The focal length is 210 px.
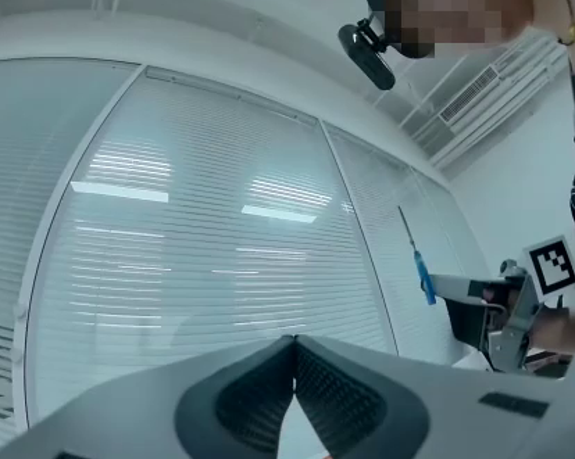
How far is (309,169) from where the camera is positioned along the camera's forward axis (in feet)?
3.288

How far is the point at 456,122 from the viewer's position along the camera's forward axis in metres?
2.048

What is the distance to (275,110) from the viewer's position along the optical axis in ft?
3.842

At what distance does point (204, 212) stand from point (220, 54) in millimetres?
1332

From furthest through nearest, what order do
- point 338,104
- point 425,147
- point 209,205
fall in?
point 425,147
point 338,104
point 209,205

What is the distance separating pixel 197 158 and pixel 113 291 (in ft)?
1.717

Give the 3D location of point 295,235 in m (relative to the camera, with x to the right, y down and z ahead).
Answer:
(0.028, 0.020, 0.760)

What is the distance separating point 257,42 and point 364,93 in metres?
1.410

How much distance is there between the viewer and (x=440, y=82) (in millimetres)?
1926

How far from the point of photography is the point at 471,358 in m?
0.908

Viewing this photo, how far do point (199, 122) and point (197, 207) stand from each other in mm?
448

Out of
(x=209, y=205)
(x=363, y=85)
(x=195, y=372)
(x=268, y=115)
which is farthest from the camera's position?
(x=363, y=85)

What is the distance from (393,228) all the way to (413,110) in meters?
2.258

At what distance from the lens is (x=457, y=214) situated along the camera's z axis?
2110mm

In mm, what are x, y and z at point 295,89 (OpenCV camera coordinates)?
(54, -1064, 1417)

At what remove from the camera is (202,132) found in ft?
2.610

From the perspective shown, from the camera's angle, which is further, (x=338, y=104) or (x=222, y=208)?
(x=338, y=104)

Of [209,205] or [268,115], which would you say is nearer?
[209,205]

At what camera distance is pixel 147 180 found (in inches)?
22.98

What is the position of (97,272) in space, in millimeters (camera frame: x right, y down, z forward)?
(-463, 104, 406)

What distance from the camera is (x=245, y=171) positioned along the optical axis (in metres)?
0.802

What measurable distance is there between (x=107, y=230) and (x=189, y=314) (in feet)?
1.025

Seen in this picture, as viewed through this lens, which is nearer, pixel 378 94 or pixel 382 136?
pixel 382 136
